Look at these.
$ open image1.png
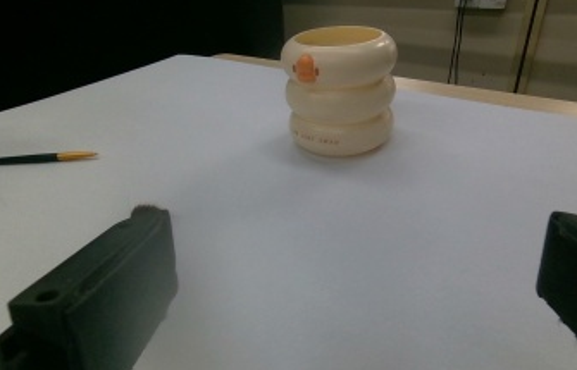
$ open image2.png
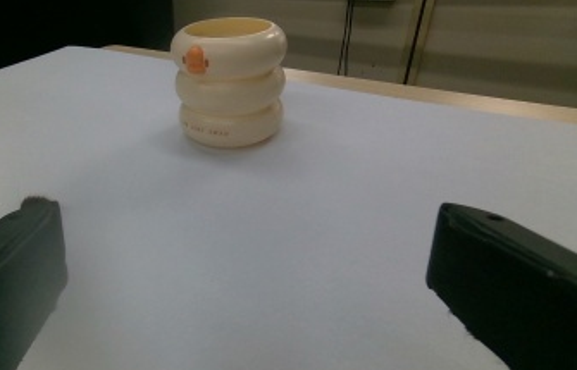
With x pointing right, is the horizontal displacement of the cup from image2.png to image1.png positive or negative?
Positive.
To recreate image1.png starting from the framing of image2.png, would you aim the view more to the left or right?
Left.
